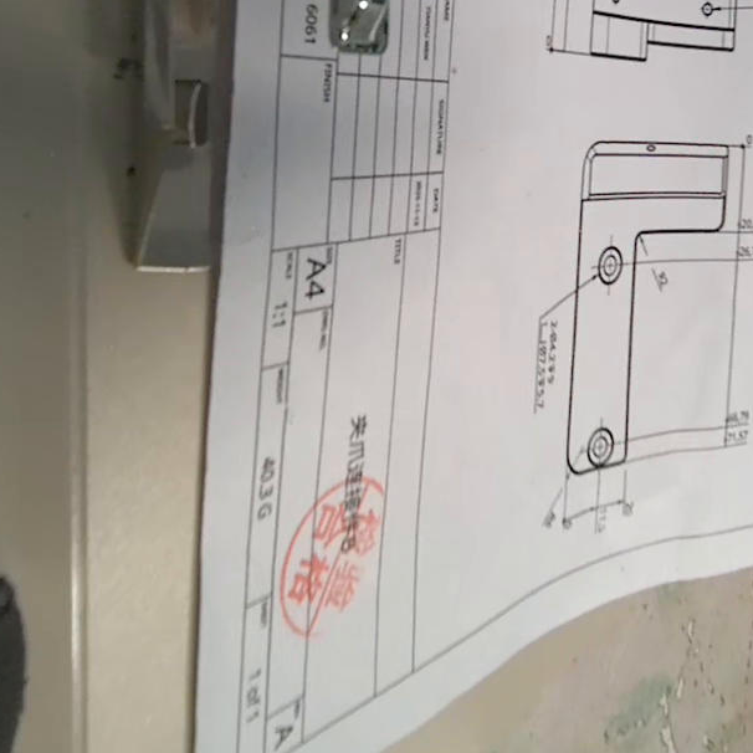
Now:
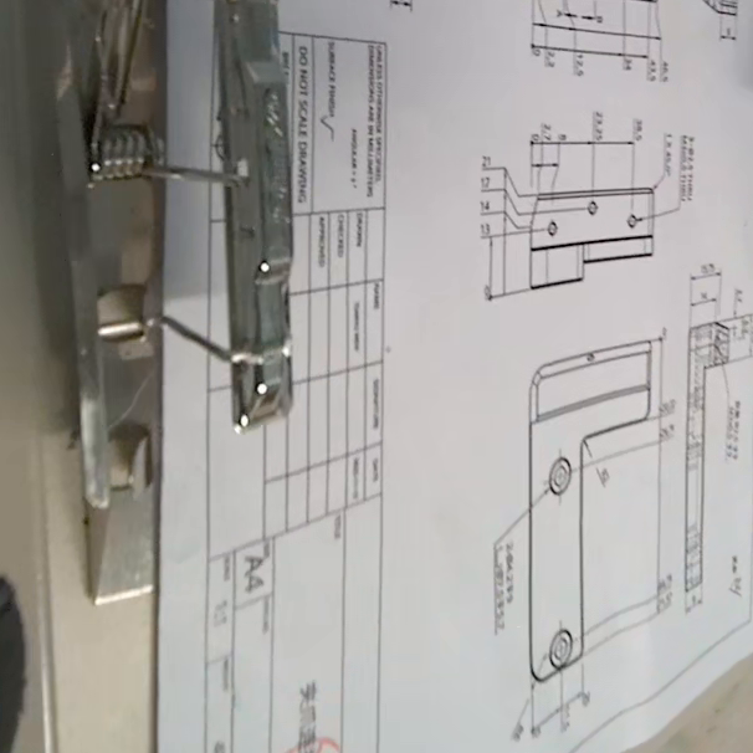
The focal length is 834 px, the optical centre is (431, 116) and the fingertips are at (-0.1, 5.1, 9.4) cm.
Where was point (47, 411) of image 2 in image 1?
[96, 33]
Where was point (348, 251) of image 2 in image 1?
out of view
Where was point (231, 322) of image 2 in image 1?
out of view
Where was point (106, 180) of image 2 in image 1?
out of view
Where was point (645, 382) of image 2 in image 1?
[719, 190]
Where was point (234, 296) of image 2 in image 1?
out of view
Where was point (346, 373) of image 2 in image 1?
[414, 82]
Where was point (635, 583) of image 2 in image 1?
[694, 405]
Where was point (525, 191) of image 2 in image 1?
out of view
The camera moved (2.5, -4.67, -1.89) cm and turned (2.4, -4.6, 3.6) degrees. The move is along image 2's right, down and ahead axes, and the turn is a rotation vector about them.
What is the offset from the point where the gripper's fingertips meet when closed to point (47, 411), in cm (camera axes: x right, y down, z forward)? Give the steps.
In image 1: (96, 33)
Lens distortion: small
Corrected for the turn = (96, 33) rotated by (-2.4, 4.6, -3.6) degrees = (169, 88)
Parallax in y = 88 - 411 = -323 px
Pixels from centre = 88 - 116 = -28 px
Depth = (focal length * move down - pixels from centre * move ahead) / parallax = (834 * (-4.67) - (-28) * (-1.89)) / (-323) = (-3894.78 - 52.92) / (-323) = -3947.7 / (-323) = 12.2 cm
Right of the camera ~ -5.6 cm
Down from the camera ~ 4.0 cm
Offset = (right, down, depth) - fingertips = (-5.6, 4.0, 12.2) - (-0.1, 5.1, 9.4) = (-5.5, -1.1, 2.8) cm
Would the fingertips close on that exact spot? no
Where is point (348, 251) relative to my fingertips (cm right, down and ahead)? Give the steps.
In image 1: out of view, so can't triangulate
Depth ~ 16.4 cm
Right of the camera ~ -1.6 cm
Down from the camera ~ 2.5 cm
Offset = (right, down, depth) - fingertips = (-1.6, 2.5, 16.4) - (-0.1, 5.1, 9.4) = (-1.5, -2.6, 7.0) cm
Would the fingertips close on that exact spot? no
